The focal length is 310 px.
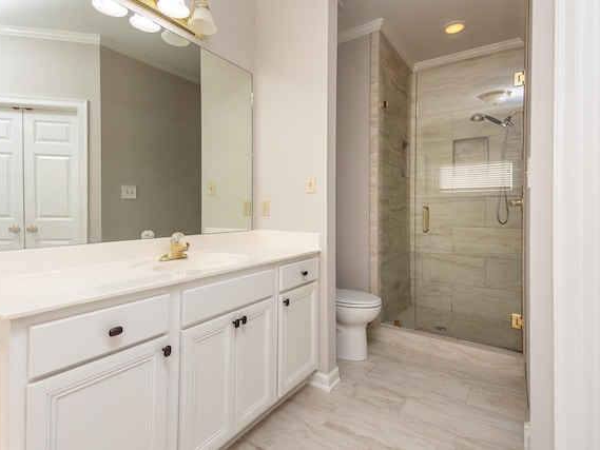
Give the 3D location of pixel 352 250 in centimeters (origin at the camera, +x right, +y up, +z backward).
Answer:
(47, -22, -273)

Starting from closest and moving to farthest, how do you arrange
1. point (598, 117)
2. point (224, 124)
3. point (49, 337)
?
point (49, 337), point (598, 117), point (224, 124)

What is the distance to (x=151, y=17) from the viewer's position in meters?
1.55

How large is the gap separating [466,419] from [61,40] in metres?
2.56

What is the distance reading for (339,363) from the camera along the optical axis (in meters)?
2.24

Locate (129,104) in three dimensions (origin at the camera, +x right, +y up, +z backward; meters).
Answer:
(-0.82, 0.58, -1.51)

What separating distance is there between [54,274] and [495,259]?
11.2ft

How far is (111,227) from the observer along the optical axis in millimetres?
1417

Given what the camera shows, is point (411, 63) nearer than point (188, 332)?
No

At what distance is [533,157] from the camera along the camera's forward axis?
3.68ft

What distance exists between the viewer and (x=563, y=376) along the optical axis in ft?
3.29

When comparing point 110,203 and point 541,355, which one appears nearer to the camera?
point 541,355

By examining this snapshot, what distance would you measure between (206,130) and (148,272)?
101 centimetres

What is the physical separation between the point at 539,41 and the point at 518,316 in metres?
2.14

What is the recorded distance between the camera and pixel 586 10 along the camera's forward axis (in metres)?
0.95

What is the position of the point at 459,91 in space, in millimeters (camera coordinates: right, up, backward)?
(1606, 1350, -3104)

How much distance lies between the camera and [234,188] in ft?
6.72

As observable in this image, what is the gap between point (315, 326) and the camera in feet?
6.16

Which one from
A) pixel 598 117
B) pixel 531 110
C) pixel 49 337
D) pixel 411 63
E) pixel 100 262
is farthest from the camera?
pixel 411 63

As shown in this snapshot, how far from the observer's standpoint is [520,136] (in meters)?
2.86

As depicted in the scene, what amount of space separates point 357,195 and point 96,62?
1985 mm

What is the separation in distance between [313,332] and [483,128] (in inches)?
103

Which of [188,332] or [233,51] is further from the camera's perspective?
[233,51]
